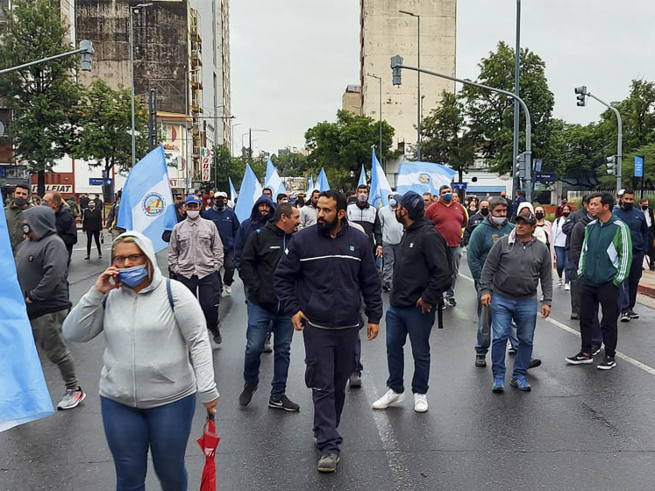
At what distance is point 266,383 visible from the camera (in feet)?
23.4

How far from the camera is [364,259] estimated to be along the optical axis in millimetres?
5299

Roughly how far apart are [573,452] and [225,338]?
531 centimetres

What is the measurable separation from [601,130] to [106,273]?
7291cm

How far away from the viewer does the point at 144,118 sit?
4308cm

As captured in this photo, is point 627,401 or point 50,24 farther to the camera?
point 50,24

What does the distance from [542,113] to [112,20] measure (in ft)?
141

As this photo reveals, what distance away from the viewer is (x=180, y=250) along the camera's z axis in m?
8.81

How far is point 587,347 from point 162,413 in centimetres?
562

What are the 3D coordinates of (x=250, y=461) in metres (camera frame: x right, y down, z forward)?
(-0.52, 1.47, 5.03)

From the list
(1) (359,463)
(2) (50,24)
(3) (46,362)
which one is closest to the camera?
(1) (359,463)

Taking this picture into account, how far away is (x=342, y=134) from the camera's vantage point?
7055 centimetres

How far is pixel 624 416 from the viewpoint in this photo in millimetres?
6042

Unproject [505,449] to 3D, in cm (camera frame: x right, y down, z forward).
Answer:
(128, 147, 526)

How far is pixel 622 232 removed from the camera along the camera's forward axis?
750cm

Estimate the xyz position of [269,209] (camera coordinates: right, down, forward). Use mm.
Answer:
(-581, -357, 7436)

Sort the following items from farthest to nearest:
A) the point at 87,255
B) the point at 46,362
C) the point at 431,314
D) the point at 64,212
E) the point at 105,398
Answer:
the point at 87,255, the point at 64,212, the point at 46,362, the point at 431,314, the point at 105,398

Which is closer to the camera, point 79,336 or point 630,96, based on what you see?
point 79,336

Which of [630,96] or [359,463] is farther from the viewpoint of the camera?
[630,96]

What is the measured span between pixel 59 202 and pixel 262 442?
7725mm

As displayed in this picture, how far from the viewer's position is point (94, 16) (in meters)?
71.2

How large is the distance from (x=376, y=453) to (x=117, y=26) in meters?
73.2

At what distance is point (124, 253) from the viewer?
12.0 feet
